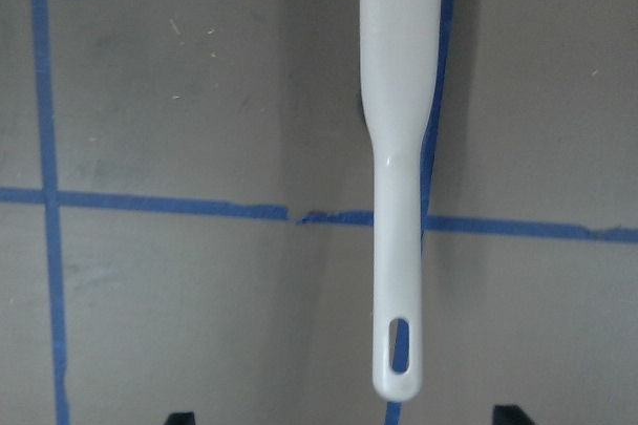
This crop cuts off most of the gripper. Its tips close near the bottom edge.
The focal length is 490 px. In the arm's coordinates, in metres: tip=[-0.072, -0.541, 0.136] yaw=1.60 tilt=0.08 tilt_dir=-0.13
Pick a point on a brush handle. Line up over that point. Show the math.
Brush handle: at (399, 19)
Where the gripper would land: (327, 287)
Error right in the picture ~ 0.035 m
Error up in the picture ~ 0.149 m
Picture right, in the arm's axes = (cos(yaw), sin(yaw)) = (cos(1.60), sin(1.60)) = (-0.029, 1.000)
Picture up, in the arm's axes = (-sin(yaw), cos(yaw)) = (-1.000, -0.029)
Move = error right * picture right + error up * picture up = 0.035 * (-0.029, 1.000) + 0.149 * (-1.000, -0.029) = (-0.150, 0.031) m
New position = tip + move = (-0.072, -0.541) + (-0.150, 0.031) = (-0.222, -0.510) m
Distance to move = sqrt((-0.150)**2 + 0.031**2) = 0.153 m
Lined up already (within 0.02 m)? 0.153 >= 0.02, so no
